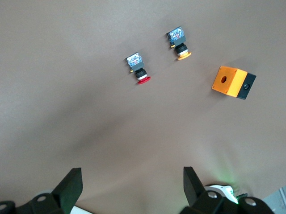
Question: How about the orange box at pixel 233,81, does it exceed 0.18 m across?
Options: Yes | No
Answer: No

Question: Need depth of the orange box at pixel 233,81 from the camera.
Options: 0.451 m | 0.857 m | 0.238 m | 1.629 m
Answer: 0.451 m

